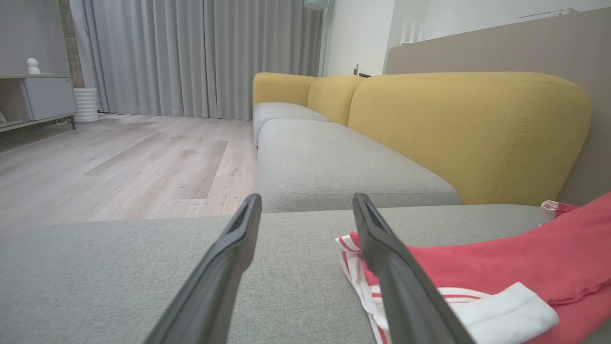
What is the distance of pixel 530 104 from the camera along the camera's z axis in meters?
0.583

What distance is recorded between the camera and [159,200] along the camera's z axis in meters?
1.111

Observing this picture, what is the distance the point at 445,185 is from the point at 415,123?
384mm

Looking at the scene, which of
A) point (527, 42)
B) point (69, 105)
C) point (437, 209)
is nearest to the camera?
point (437, 209)

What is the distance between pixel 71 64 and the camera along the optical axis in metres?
2.260

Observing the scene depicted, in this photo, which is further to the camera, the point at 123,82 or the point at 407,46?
the point at 123,82

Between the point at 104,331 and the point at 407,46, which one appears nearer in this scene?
the point at 104,331

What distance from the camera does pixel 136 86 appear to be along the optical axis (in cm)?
306.7

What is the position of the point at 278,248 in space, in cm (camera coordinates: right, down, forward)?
(-3.4, 8.2, 29.0)

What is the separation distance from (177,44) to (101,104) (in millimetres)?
1314

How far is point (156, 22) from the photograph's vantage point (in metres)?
2.855

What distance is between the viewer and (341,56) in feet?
8.535

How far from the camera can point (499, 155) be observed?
2.097ft

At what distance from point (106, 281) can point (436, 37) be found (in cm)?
210.1

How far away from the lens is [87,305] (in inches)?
7.74

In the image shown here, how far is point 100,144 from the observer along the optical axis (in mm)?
1827

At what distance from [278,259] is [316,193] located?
1.013 ft

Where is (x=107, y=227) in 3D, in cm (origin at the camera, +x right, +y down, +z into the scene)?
(-28.4, 6.5, 32.5)

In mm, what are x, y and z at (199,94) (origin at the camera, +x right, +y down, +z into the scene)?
(-1495, -1244, 3270)

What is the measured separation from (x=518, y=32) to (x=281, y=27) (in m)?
3.031

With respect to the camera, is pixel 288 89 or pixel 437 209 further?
pixel 288 89

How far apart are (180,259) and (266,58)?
3.571 metres

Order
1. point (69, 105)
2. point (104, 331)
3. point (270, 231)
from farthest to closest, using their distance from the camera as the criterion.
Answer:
point (69, 105) > point (270, 231) > point (104, 331)
